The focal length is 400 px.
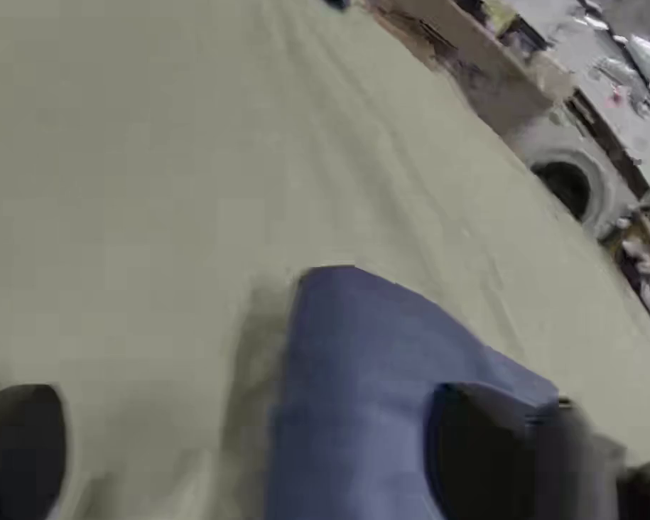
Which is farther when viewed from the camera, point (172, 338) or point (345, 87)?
point (345, 87)

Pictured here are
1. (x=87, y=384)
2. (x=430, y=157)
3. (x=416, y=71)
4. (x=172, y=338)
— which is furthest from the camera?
(x=416, y=71)

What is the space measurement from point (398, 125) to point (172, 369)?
405 mm

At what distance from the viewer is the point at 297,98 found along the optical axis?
34.2 centimetres

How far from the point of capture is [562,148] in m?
1.317

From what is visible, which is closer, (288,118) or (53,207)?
(53,207)

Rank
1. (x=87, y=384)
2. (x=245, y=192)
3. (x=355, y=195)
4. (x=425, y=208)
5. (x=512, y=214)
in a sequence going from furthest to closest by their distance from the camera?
(x=512, y=214) → (x=425, y=208) → (x=355, y=195) → (x=245, y=192) → (x=87, y=384)

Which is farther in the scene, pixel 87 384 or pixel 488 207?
pixel 488 207

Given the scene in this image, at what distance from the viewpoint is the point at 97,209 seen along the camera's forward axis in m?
0.168

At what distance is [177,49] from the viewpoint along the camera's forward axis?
27.0cm

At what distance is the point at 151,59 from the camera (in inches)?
9.64

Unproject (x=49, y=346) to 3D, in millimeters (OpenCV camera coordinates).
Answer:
(-105, 38, 132)

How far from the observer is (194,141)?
0.758ft

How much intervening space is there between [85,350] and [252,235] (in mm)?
112

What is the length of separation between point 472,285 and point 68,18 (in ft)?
1.317

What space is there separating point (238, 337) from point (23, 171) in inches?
5.19

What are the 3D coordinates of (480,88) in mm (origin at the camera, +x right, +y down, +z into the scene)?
(716, -720, 1617)

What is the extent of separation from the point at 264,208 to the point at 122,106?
0.352 ft

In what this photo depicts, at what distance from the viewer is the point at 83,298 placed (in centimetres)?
14.8

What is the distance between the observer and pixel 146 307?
165mm

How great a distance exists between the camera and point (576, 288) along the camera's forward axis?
2.093ft

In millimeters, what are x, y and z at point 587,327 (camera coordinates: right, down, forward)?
(427, 120, 575)

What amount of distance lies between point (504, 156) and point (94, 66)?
2.791ft
